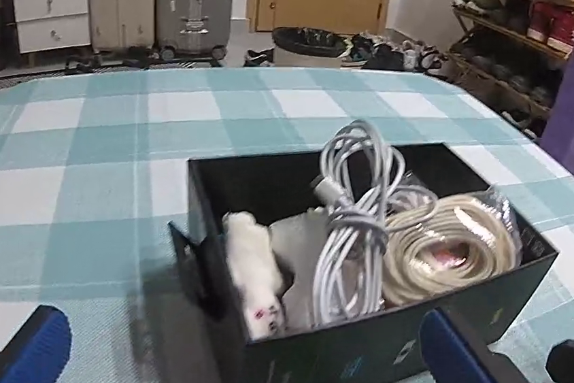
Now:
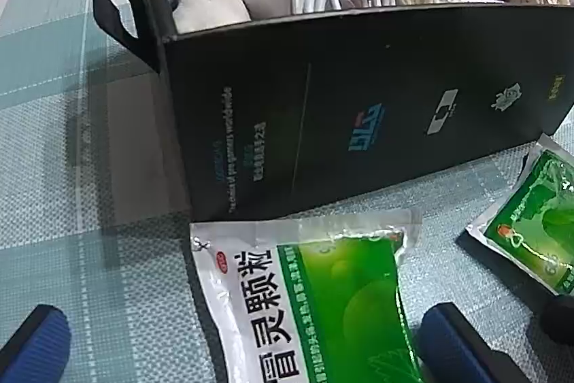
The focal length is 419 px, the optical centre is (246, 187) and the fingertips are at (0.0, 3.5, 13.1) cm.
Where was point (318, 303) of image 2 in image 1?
out of view
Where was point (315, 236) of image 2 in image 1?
out of view
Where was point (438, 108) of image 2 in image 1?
[401, 351]
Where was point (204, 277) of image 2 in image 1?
out of view
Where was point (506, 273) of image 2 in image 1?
out of view
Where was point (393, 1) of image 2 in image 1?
[379, 270]
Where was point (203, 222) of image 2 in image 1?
out of view
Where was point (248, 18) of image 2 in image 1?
[282, 293]
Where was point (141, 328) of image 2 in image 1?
out of view
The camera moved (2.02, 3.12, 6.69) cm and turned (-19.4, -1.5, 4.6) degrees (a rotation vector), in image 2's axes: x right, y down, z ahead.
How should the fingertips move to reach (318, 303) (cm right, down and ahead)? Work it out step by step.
Same point in image 1: out of view, so can't triangulate
Depth ≈ 10.8 cm
Right of the camera = (x - centre x) × depth / focal length = (318 - 246) × 10.8 / 419 = 1.9 cm
Down from the camera = (y - centre y) × depth / focal length = (303 - 187) × 10.8 / 419 = 3.0 cm
Offset = (right, down, depth) - fingertips = (1.9, 3.0, 10.8) - (0.0, 3.5, 13.1) = (1.9, -0.5, -2.3) cm
Would the fingertips close on that exact spot? yes
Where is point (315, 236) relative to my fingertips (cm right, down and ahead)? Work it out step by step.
Same point in image 1: out of view, so can't triangulate
Depth ≈ 11.9 cm
Right of the camera = (x - centre x) × depth / focal length = (315 - 246) × 11.9 / 419 = 2.0 cm
Down from the camera = (y - centre y) × depth / focal length = (236 - 187) × 11.9 / 419 = 1.4 cm
Offset = (right, down, depth) - fingertips = (2.0, 1.4, 11.9) - (0.0, 3.5, 13.1) = (2.0, -2.1, -1.2) cm
Would the fingertips close on that exact spot? no
